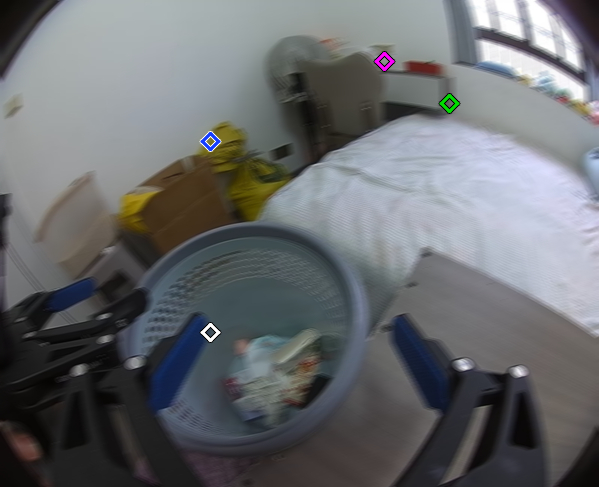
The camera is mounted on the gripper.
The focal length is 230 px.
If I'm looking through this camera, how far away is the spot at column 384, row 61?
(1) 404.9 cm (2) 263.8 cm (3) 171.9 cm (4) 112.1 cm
4
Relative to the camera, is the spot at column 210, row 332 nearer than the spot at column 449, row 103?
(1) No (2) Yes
2
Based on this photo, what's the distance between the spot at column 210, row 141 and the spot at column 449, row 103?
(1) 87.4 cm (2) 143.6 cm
2
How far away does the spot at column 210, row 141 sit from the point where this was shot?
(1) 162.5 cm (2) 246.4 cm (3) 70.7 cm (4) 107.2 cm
4
